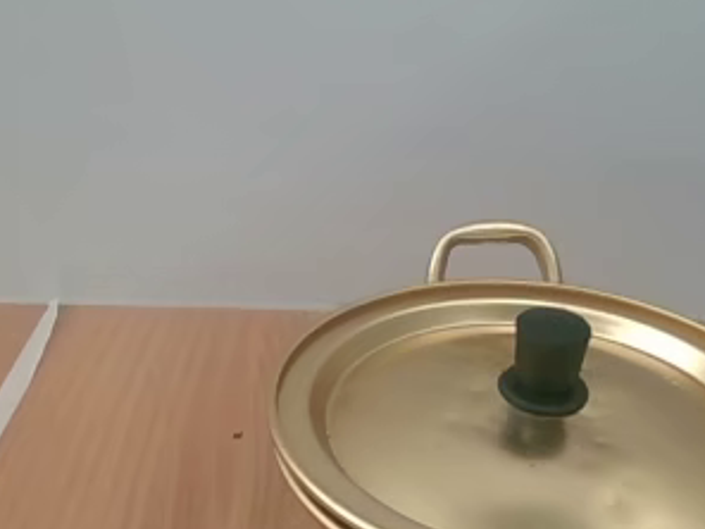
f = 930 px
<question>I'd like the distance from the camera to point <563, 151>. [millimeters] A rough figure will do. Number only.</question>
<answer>463</answer>
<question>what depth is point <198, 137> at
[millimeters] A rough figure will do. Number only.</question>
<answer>464</answer>
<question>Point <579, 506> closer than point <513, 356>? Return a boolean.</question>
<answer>True</answer>
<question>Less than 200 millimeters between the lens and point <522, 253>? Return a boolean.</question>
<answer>False</answer>
